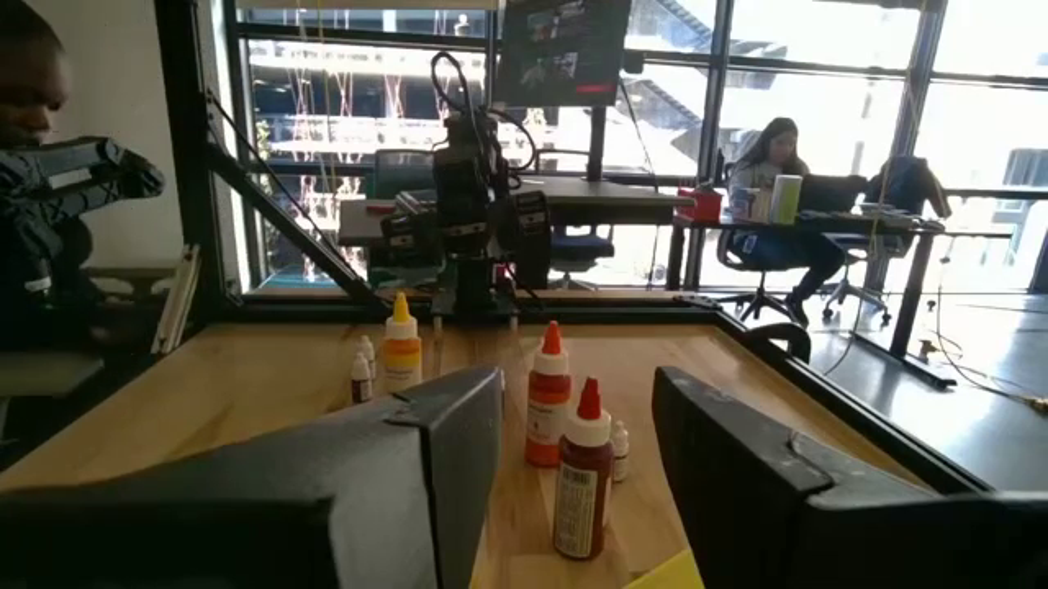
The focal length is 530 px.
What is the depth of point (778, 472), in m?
0.063
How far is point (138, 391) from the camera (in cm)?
52.4
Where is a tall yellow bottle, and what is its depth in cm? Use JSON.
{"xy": [402, 346], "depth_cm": 47.8}
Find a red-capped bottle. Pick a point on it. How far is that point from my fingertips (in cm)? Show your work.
Where the fingertips would meet: pixel (585, 386), depth ≈ 10.9 cm
Red-capped bottle: pixel (587, 457), depth ≈ 31.9 cm
Forward = object depth − fingertip depth = 31.9 − 10.9 = 21.0 cm
Right of the fingertips ≈ 2.1 cm
Down from the fingertips ≈ 7.8 cm
Distance = √(forward² + right² + down²) = √(21.0² + 2.1² + 7.8²) = 22.5 cm
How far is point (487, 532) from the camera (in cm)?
36.4
